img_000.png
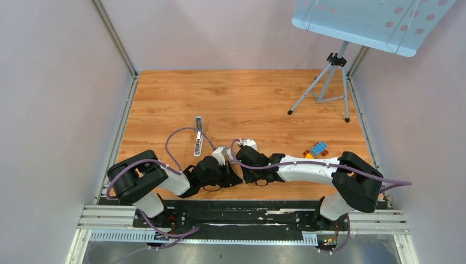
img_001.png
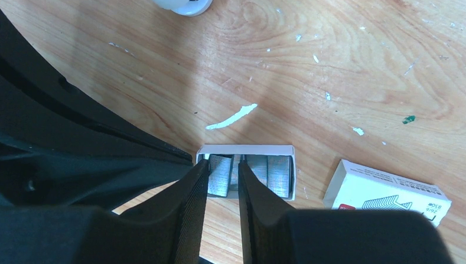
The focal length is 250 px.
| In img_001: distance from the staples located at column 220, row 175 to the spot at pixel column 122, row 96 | 0.078 m |
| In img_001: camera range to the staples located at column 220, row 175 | 0.150 m |
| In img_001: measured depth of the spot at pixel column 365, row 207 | 0.136 m |
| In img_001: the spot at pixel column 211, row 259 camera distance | 0.191 m |
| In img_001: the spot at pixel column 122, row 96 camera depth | 0.158 m |
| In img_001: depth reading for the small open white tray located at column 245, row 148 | 0.148 m |
